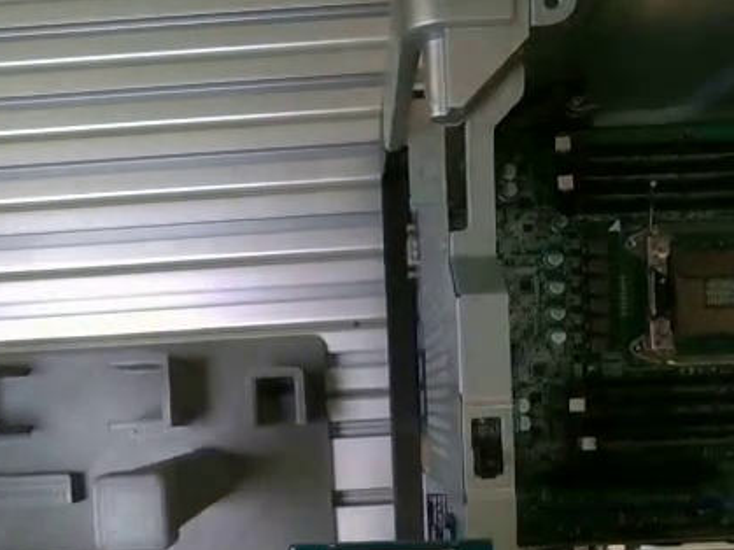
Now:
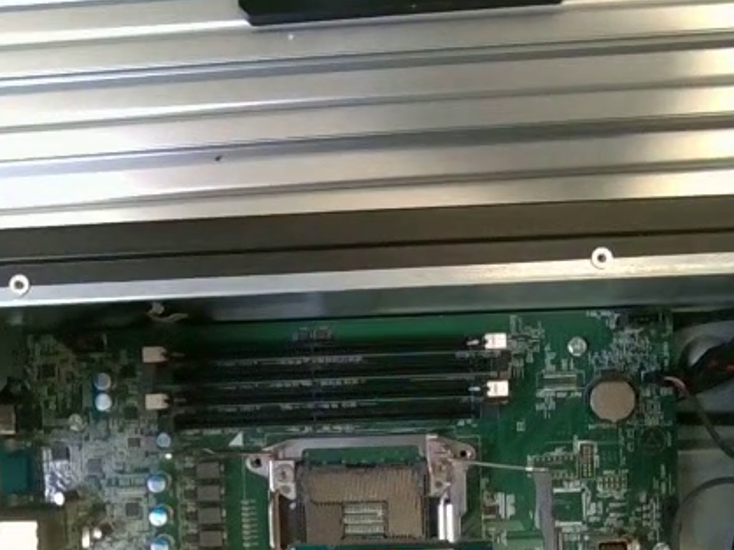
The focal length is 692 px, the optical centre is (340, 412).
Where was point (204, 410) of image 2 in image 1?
[591, 198]
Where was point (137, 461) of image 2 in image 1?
[529, 244]
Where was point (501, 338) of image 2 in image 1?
out of view
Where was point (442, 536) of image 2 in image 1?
out of view
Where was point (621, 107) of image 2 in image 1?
out of view
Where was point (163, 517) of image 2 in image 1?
[562, 285]
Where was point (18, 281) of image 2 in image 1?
out of view
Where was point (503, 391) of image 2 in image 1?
out of view
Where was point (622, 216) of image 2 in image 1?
out of view
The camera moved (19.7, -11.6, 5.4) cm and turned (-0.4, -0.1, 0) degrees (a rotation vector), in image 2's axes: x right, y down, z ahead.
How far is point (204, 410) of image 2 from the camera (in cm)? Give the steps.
In image 1: (591, 198)
Lens distortion: small
Corrected for the turn = (591, 198) rotated by (0.4, 0.1, 0) degrees = (593, 193)
Shift in x = 593 − 204 = 389 px
Pixels from centre = 593 − 340 = 253 px
Depth = (focal length × move right − pixels from centre × move ahead) ÷ shift = (692 × 19.7 − 253 × 5.4) ÷ 389 = (13632.4 − 1366.2) ÷ 389 = 12266.2 ÷ 389 = 31.5 cm
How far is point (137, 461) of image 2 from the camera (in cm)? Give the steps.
In image 1: (529, 244)
Lens distortion: small
Corrected for the turn = (529, 244) rotated by (0.4, 0.1, 0) degrees = (531, 239)
Shift in x = 531 − 137 = 394 px
Pixels from centre = 531 − 340 = 191 px
Depth = (focal length × move right − pixels from centre × move ahead) ÷ shift = (692 × 19.7 − 191 × 5.4) ÷ 394 = (13632.4 − 1031.4) ÷ 394 = 12601 ÷ 394 = 32.0 cm
